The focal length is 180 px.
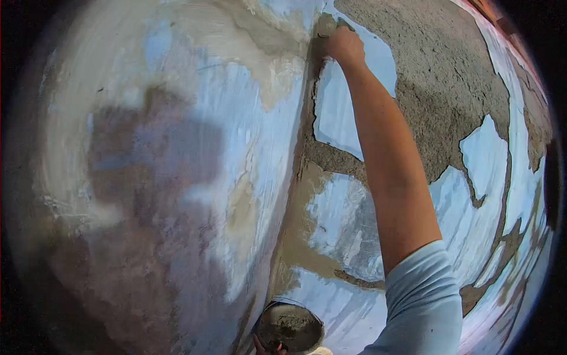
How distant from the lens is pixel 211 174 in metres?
0.153

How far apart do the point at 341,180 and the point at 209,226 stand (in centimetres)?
40.6

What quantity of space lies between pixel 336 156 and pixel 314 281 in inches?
17.27

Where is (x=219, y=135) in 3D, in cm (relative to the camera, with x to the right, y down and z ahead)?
(-5.5, -4.3, 14.8)

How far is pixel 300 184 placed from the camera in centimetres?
52.5

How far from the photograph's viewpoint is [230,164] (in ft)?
0.584

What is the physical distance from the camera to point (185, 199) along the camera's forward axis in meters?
0.125

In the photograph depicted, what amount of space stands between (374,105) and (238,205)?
236 millimetres

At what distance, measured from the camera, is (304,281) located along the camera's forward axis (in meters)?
0.594

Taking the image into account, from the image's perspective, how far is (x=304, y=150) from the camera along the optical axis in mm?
503

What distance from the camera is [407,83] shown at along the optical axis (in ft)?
1.216

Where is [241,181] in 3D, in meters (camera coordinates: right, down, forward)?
(-0.048, -0.004, 0.211)

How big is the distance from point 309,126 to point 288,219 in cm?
28.4

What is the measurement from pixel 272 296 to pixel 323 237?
1.227 feet

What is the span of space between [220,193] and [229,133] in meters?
0.059

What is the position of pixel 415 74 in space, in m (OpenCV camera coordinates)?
(0.403, -0.331, 0.357)

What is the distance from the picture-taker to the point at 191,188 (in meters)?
0.130

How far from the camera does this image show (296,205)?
21.28 inches
